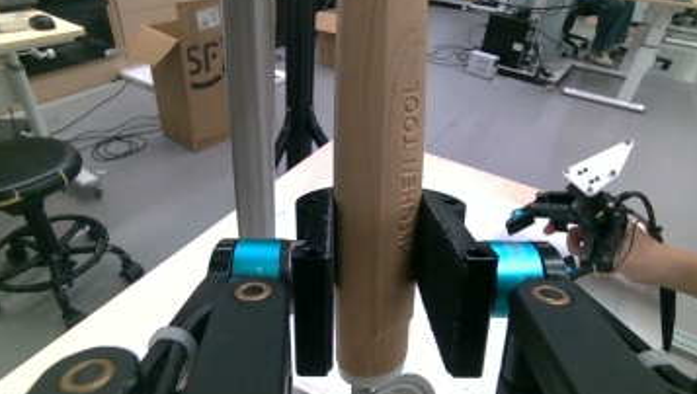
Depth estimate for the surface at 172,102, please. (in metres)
The surface at 172,102 lies at roughly 1.938 m from the camera.
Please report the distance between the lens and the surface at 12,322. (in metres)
The surface at 12,322 lies at roughly 1.163 m from the camera.
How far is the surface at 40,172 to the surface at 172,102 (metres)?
A string stretched from the surface at 40,172 to the surface at 172,102 would measure 1.010 m.
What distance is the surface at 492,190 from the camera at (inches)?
The surface at 492,190 appears at a camera distance of 30.9 in.
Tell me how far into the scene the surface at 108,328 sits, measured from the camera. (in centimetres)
From the lens, the surface at 108,328 is about 46.5 cm away.
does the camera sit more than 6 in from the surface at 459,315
No
